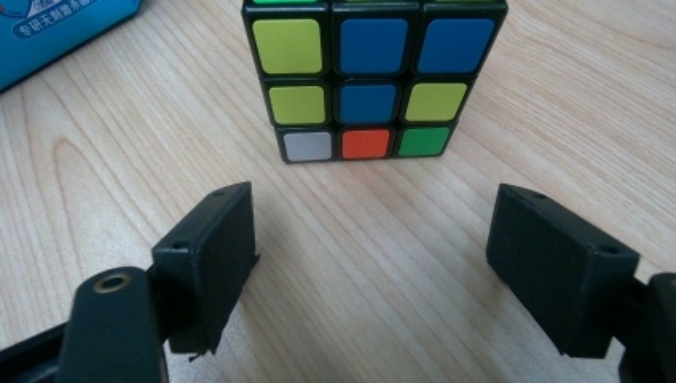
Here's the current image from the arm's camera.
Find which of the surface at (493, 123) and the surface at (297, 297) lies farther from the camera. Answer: Of the surface at (493, 123) and the surface at (297, 297), the one sitting further away is the surface at (493, 123).
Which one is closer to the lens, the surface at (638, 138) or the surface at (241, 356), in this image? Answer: In this photo, of the surface at (638, 138) and the surface at (241, 356), the one closer to the camera is the surface at (241, 356).
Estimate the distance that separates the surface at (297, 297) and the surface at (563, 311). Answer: Taking depth into account, the surface at (297, 297) and the surface at (563, 311) are 0.064 metres apart.
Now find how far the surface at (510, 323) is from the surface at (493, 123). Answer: The segment joining the surface at (493, 123) and the surface at (510, 323) has a length of 0.070 metres.
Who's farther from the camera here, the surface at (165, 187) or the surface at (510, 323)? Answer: Depth comparison of the surface at (165, 187) and the surface at (510, 323): the farther is the surface at (165, 187).
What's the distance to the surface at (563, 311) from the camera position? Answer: The camera's distance to the surface at (563, 311) comes out to 0.066 metres.
